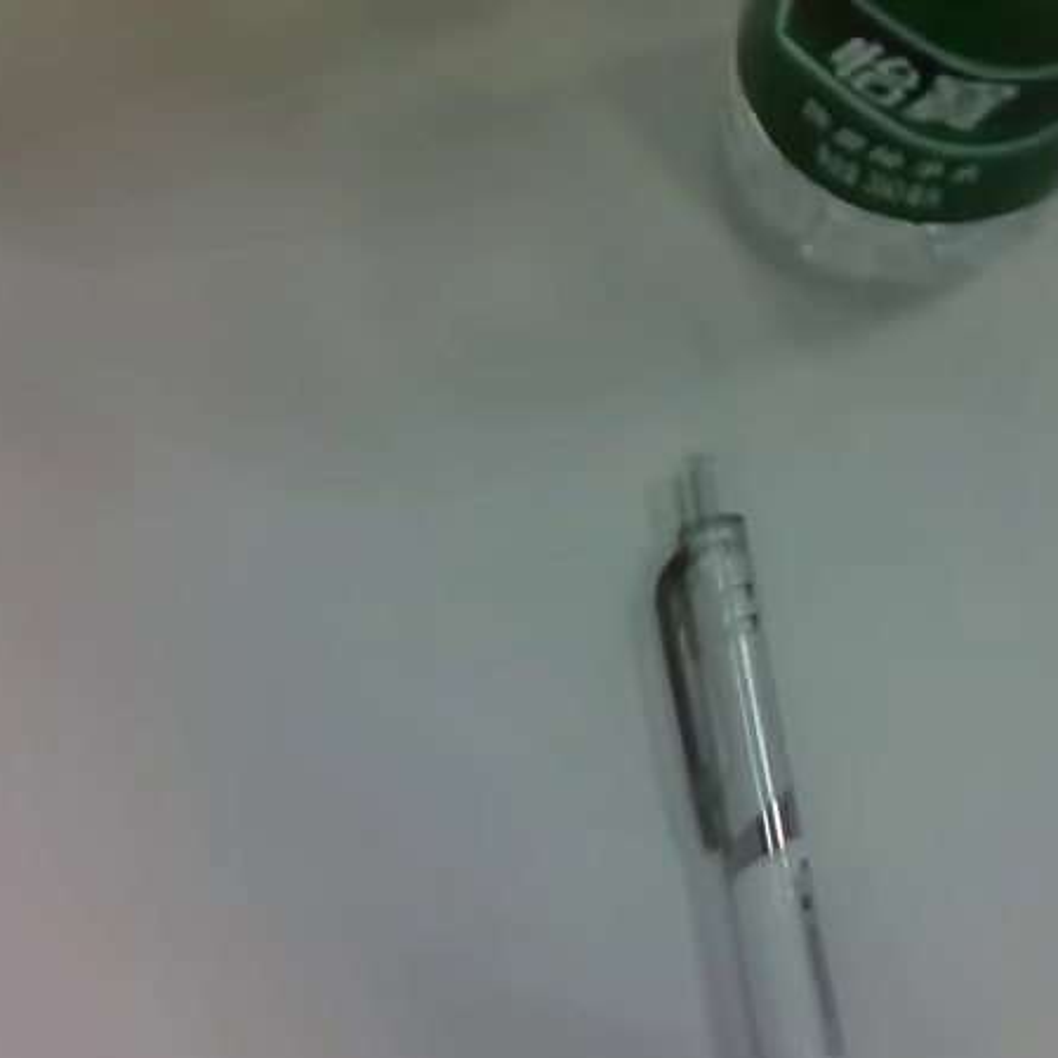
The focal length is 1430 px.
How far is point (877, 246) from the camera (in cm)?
22.0
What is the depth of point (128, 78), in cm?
24.9
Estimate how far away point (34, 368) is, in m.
0.235
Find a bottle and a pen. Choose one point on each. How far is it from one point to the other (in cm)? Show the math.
Bottle: at (903, 135), depth ≈ 19.2 cm
Pen: at (705, 594), depth ≈ 22.1 cm
Gap in the image plane ≈ 6.6 cm
Depth gap = 22.1 − 19.2 = 2.9 cm
Straight-line distance = √(gap in the image plane² + depth gap²) = √(6.6² + 2.9²) = 7.2 cm
